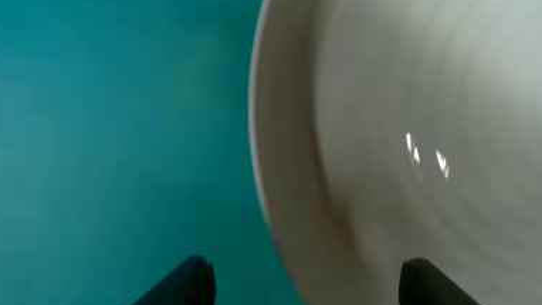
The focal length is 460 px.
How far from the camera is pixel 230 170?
0.137 metres

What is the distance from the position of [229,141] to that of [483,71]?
0.246 feet

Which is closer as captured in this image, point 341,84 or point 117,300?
point 341,84

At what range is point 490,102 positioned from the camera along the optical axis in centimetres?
12.5

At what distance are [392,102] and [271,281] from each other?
0.210 ft

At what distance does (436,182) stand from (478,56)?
0.123 feet

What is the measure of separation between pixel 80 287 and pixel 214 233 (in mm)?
44

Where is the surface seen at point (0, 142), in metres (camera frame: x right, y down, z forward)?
(-0.078, -0.003, 0.138)

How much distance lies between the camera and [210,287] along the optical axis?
0.100 metres

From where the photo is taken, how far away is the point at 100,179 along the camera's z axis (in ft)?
0.455

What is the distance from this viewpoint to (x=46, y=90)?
13.5 centimetres

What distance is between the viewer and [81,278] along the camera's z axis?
144 millimetres

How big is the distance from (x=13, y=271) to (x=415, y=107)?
127mm

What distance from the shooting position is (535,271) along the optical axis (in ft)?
0.446

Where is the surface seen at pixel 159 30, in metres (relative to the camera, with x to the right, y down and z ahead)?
(-0.031, -0.035, 0.130)

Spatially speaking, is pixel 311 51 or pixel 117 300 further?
pixel 117 300

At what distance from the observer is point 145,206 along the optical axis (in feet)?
0.458

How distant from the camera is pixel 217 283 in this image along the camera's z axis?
0.143 meters

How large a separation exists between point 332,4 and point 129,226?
87mm

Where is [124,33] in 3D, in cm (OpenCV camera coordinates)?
(-4.1, -3.4, 13.1)
